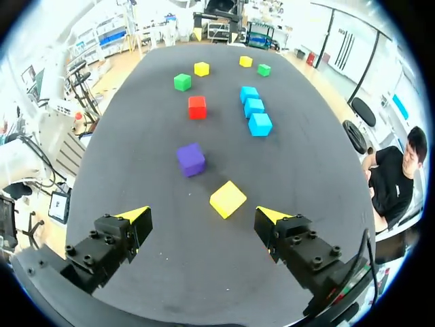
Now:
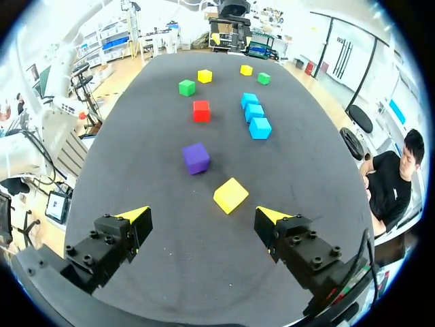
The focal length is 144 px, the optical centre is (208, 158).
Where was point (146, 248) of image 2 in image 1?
[146, 249]
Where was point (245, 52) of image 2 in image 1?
[244, 42]
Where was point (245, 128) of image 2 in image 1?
[245, 124]
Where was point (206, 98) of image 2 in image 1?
[202, 93]
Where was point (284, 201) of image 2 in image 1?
[284, 201]
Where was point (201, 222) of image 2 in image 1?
[198, 225]
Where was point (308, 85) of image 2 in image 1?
[309, 76]
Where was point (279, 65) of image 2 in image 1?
[280, 56]
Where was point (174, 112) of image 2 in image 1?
[170, 109]
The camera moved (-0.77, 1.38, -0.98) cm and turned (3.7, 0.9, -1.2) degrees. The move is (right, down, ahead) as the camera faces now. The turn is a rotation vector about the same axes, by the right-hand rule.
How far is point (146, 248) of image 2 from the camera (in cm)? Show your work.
Match in image 1: (146, 249)
Lens distortion: too large to triangulate
Estimated depth ≈ 14.5 cm
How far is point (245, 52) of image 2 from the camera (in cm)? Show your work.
Match in image 1: (244, 42)
Lens distortion: too large to triangulate
Estimated depth ≈ 286.7 cm
